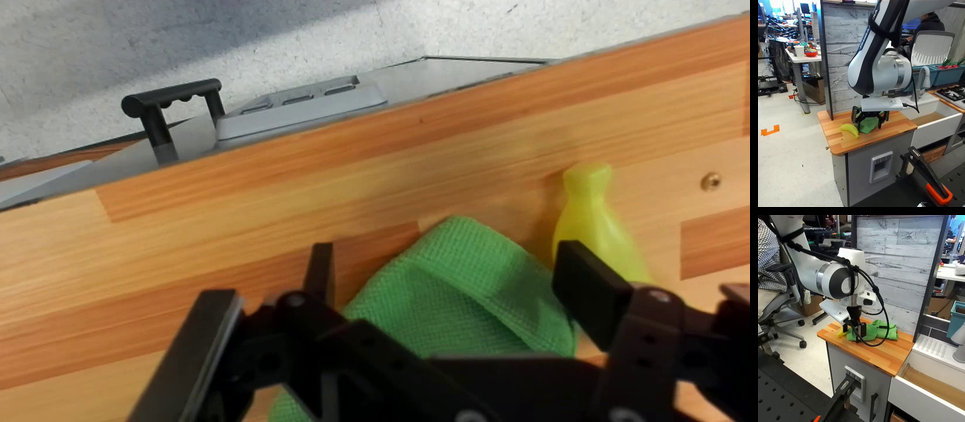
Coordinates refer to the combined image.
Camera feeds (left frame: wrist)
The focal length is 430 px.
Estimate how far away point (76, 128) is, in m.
0.697
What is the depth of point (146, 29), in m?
0.651
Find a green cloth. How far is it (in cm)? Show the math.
Pixel: (446, 305)
Edges: (363, 288), (550, 285)
Apparent size = √((550 − 363)² + (288 − 285)²) = 187 px
Real size ≈ 6.9 cm
Distance from the camera = focal length × real size ÷ apparent size = 430 × 6.9 ÷ 187 = 15.9 cm
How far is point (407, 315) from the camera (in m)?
0.164
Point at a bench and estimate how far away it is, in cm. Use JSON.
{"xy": [263, 199], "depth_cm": 16.6}
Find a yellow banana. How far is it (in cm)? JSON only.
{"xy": [598, 228], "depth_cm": 14.6}
